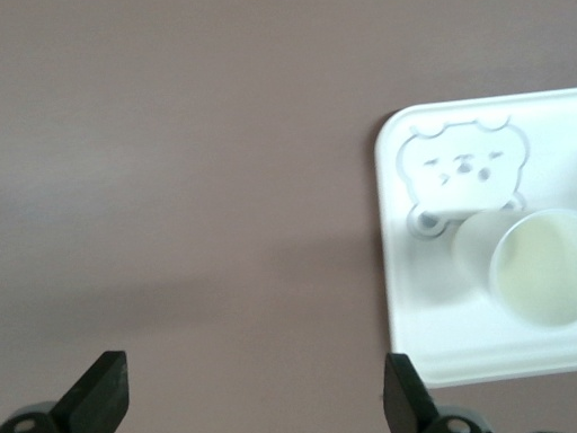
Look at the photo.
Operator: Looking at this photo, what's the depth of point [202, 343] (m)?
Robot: 0.353 m
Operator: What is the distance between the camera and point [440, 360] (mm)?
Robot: 357 mm
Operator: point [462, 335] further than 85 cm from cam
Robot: no
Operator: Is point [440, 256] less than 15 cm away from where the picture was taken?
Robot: no
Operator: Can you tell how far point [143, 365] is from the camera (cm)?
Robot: 35.3 cm
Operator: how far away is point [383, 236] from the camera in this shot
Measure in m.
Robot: 0.347 m
